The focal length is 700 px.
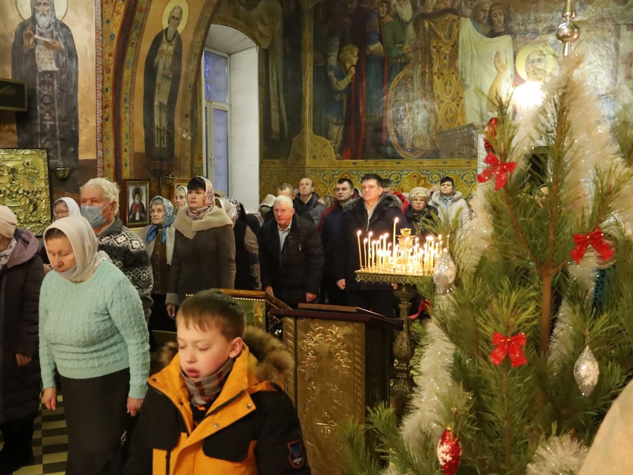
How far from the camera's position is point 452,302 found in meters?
2.01

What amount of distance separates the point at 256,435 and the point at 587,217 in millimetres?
1113

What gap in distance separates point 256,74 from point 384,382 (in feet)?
33.4

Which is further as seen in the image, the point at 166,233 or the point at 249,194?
the point at 249,194

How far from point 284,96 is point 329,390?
10925 mm

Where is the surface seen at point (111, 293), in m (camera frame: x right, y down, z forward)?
(-0.92, 0.25, 3.10)

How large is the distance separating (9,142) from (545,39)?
980cm

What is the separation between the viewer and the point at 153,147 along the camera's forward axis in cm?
831

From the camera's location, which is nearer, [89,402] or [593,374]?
[593,374]

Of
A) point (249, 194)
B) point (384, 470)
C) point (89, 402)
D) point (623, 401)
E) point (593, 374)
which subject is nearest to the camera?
point (623, 401)

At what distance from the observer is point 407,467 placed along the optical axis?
2.08m

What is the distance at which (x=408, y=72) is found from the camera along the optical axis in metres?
13.8

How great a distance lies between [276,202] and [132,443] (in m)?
4.57

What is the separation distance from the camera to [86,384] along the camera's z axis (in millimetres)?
3211

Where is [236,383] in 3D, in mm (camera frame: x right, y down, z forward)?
(-235, 425, 2017)

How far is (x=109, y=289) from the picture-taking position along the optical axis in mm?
3105

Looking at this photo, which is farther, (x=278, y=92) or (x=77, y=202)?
(x=278, y=92)

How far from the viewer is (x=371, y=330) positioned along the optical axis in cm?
344

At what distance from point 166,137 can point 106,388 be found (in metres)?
5.70

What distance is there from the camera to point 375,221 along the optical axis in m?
6.66

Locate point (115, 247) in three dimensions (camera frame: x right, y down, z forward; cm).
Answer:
(-122, 6, 419)

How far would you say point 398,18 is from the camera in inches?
545

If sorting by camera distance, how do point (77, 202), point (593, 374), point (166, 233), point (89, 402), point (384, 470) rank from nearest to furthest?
1. point (593, 374)
2. point (384, 470)
3. point (89, 402)
4. point (166, 233)
5. point (77, 202)
